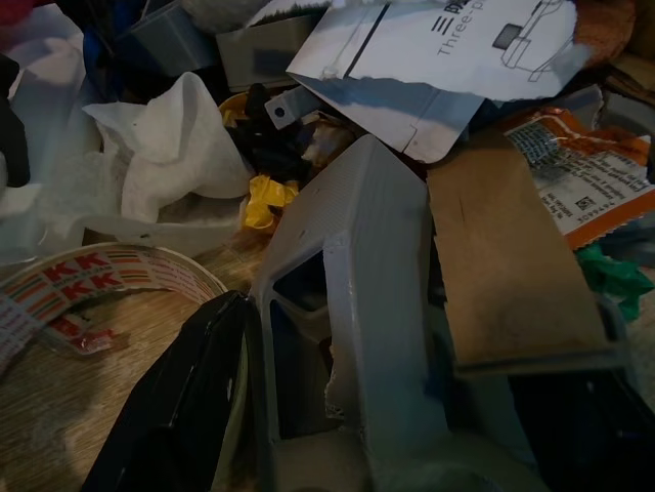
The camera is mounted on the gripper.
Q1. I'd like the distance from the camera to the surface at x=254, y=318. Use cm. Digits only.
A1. 10.6

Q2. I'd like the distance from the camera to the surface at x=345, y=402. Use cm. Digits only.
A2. 7.5

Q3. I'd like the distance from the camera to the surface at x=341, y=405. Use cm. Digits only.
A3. 7.6

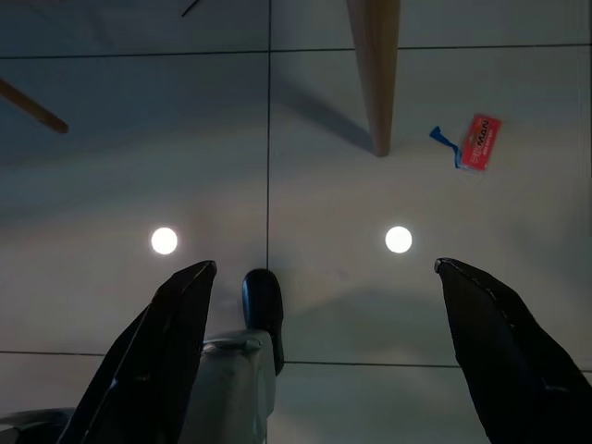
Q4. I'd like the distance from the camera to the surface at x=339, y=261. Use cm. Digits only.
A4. 67.7

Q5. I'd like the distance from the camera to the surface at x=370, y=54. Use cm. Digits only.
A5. 37.1

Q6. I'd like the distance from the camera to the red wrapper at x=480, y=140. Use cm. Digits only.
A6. 66.5

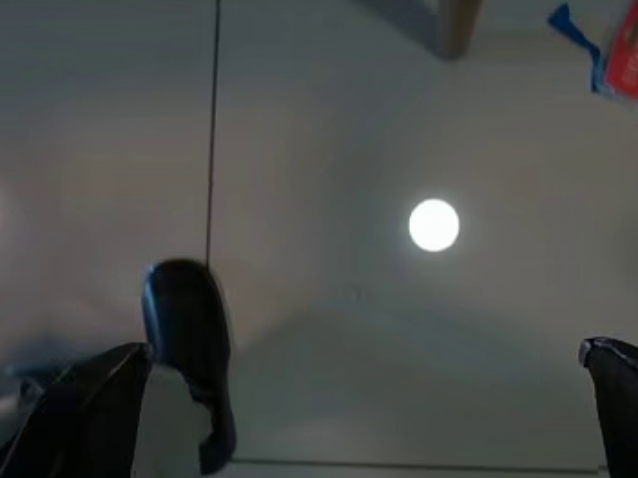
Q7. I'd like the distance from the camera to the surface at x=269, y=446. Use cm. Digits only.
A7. 66.7

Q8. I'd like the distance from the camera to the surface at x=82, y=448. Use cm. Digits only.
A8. 8.3

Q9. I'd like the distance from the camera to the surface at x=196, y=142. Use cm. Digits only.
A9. 65.6

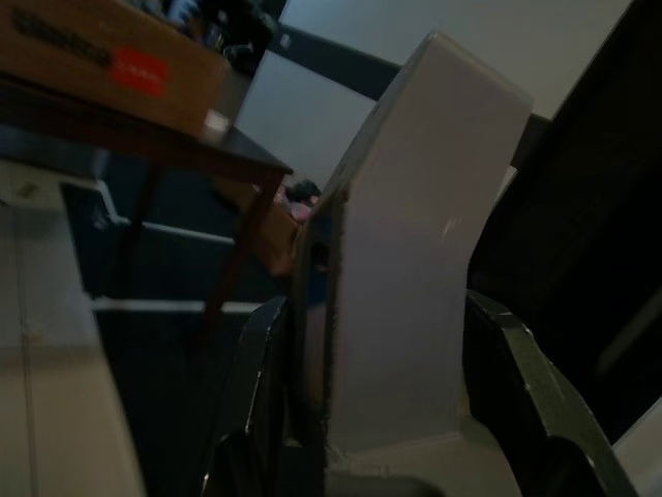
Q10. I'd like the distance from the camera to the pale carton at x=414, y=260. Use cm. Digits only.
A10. 7.8

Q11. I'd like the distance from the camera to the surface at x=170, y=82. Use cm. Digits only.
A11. 83.5

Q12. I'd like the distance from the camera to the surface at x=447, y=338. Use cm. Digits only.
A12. 7.8

